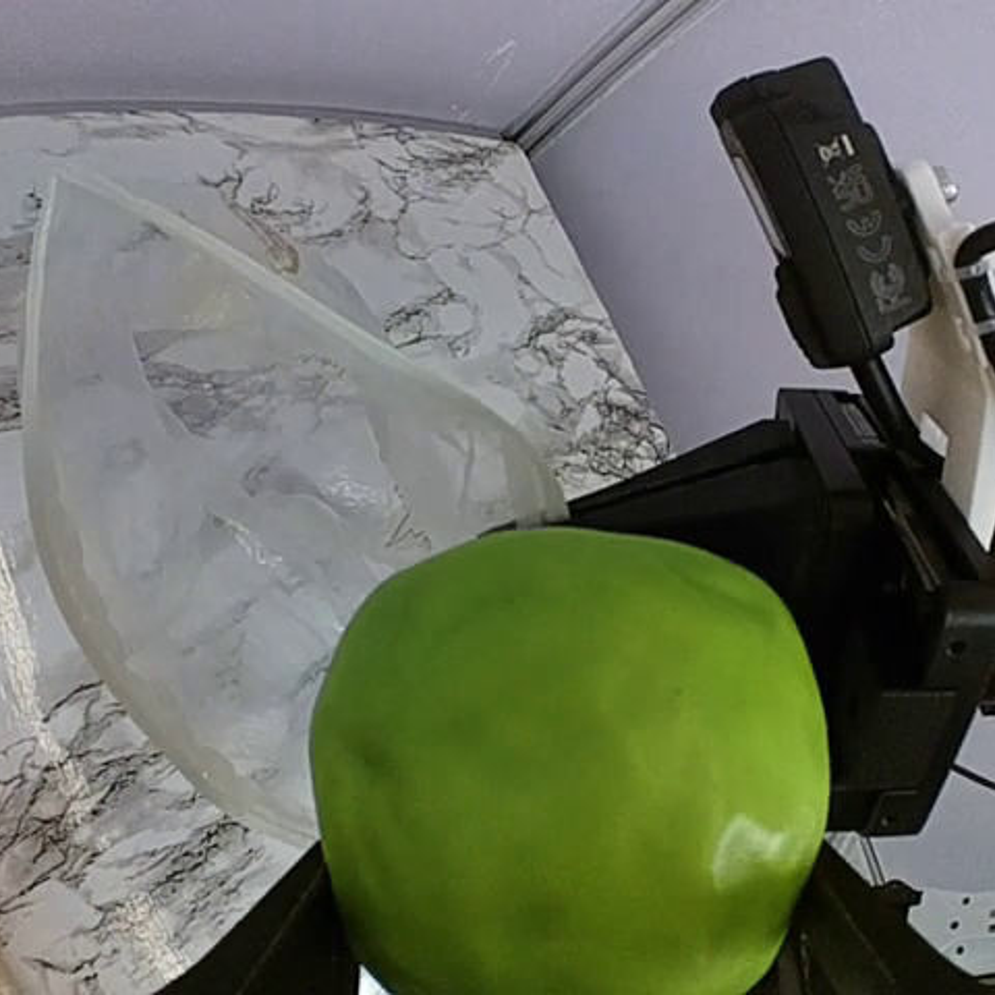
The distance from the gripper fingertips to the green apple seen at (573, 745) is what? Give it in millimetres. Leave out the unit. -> 34
